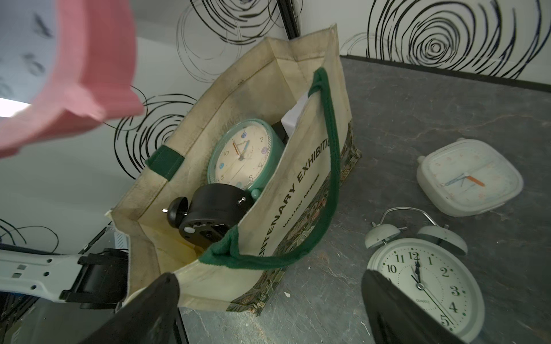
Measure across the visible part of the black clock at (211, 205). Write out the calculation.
Actual span: about 8.4 cm
Opposite edges: (181, 235), (232, 186)
Span in the image = sqrt((232 - 181)^2 + (235 - 186)^2) = 71 px
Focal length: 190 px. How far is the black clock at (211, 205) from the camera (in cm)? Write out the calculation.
Depth = focal length * actual span / span in the image = 190 * 8.4 / 71 = 22.5 cm
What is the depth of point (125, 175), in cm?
59.6
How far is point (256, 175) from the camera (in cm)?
25.0
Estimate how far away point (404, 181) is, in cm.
33.2
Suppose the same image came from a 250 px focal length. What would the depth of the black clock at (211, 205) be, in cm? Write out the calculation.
Depth = focal length * actual span / span in the image = 250 * 8.4 / 71 = 29.6 cm
